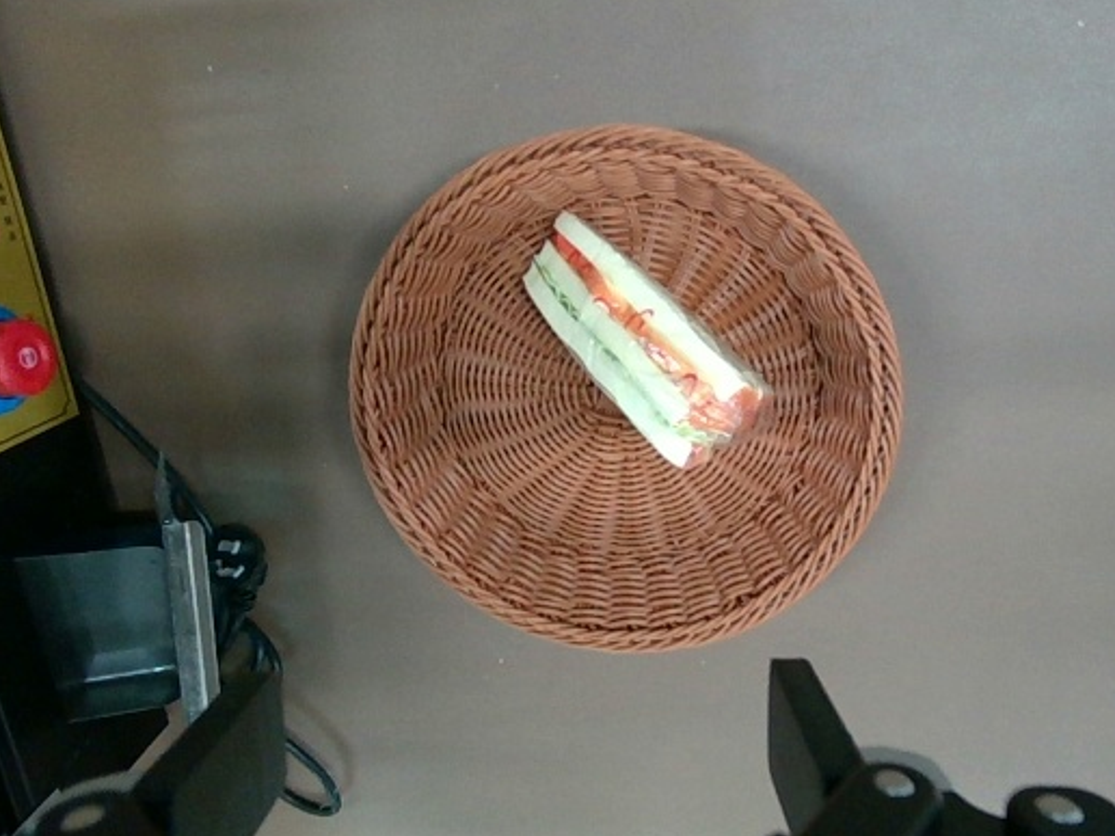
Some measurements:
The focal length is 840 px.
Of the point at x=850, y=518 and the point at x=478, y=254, the point at x=478, y=254 is lower.
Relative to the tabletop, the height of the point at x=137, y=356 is 0.0 inches.
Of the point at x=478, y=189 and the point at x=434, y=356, the point at x=478, y=189 is higher.
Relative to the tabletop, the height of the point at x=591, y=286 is 2.8 inches.
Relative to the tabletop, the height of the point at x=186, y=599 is 3.0 inches.
